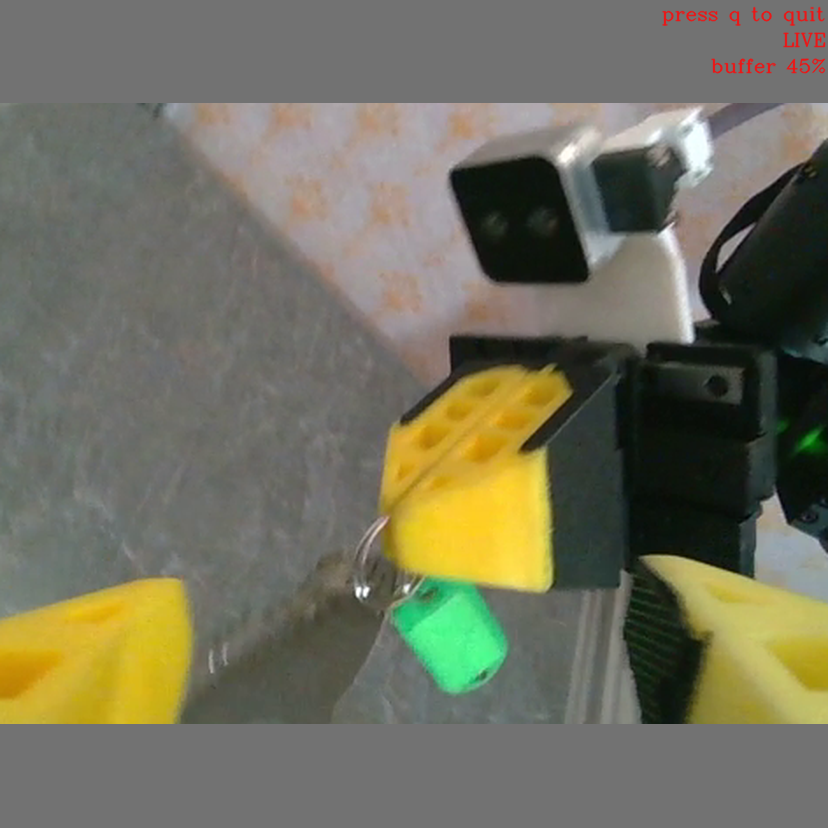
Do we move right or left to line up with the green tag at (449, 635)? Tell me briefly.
The green tag at (449, 635)? right.
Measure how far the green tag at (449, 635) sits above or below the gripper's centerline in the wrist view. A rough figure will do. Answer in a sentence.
That's 74 mm down, gripper frame.
